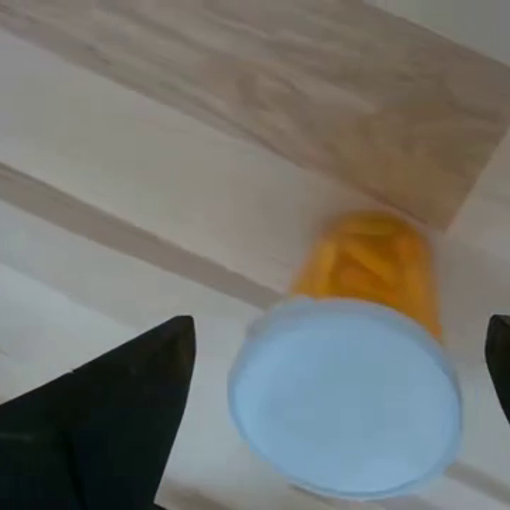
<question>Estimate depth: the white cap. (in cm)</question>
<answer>8.8</answer>
